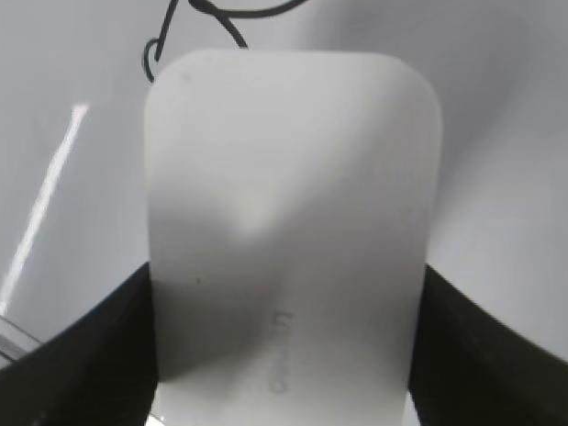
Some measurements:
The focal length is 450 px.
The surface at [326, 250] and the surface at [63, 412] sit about 56 mm from each other.
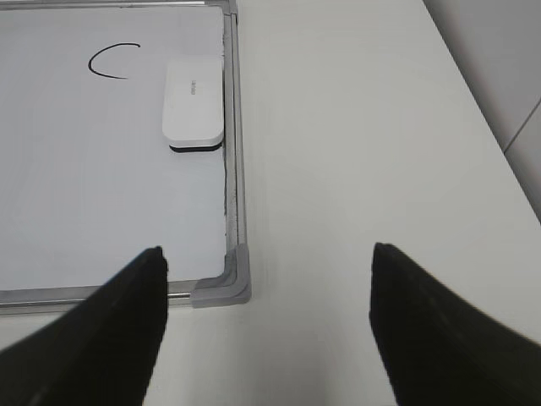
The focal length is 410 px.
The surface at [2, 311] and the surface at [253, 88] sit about 339 mm from each other.
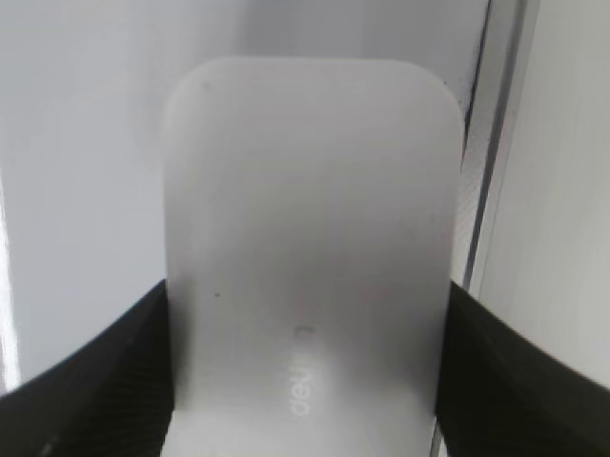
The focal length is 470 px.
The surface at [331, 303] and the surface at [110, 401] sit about 46 mm from each other.
